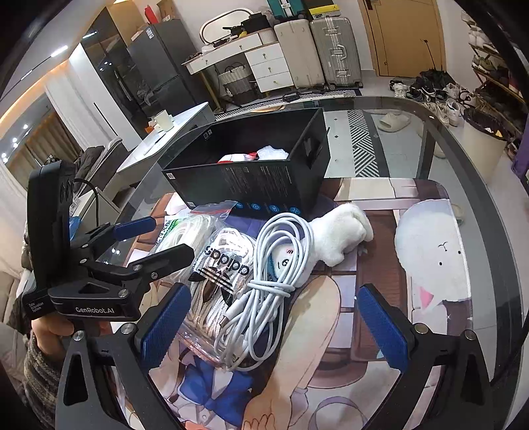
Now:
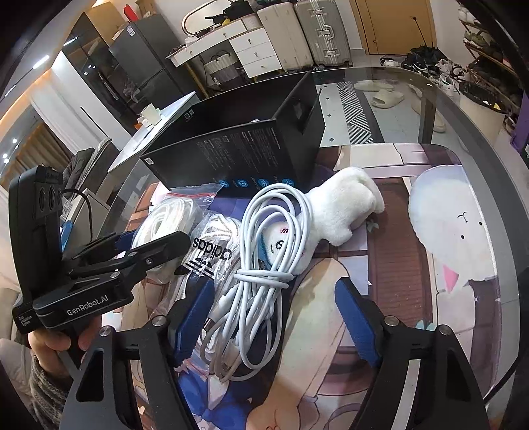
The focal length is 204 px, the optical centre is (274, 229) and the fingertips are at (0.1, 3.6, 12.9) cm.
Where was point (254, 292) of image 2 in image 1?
[262, 298]
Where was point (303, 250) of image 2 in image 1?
[303, 268]
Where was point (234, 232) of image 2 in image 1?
[250, 250]
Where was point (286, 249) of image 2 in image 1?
[290, 267]
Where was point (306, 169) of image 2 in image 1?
[310, 197]
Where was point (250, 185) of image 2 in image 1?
[262, 208]
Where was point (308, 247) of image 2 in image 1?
[308, 266]
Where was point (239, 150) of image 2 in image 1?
[256, 180]
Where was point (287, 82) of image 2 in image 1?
[300, 116]
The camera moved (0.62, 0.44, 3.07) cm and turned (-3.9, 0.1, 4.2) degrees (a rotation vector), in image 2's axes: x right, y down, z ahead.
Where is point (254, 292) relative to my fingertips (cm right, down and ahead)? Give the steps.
In image 1: (262, 298)
Lens distortion: too large to triangulate
Estimated depth ≈ 10.4 cm
Right of the camera = (x − centre x) × depth / focal length = (254 − 274) × 10.4 / 204 = -1.0 cm
Down from the camera = (y − centre y) × depth / focal length = (292 − 229) × 10.4 / 204 = 3.2 cm
Offset = (right, down, depth) − fingertips = (-1.0, 3.2, 10.4) − (0.1, 3.6, 12.9) = (-1.1, -0.4, -2.5) cm
Between the fingers? yes
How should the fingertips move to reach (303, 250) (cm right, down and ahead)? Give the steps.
In image 1: (303, 268)
Lens distortion: small
Without the rotation = (303, 268) rotated by (3.9, -0.1, -4.2) degrees = (305, 252)
Parallax in x = 305 − 303 = 2 px, too small to triangulate
Estimated depth ≈ 11.4 cm
Right of the camera = (x − centre x) × depth / focal length = (303 − 274) × 11.4 / 204 = 1.6 cm
Down from the camera = (y − centre y) × depth / focal length = (250 − 229) × 11.4 / 204 = 1.2 cm
Offset = (right, down, depth) − fingertips = (1.6, 1.2, 11.4) − (0.1, 3.6, 12.9) = (1.5, -2.4, -1.5) cm
Between the fingers? no
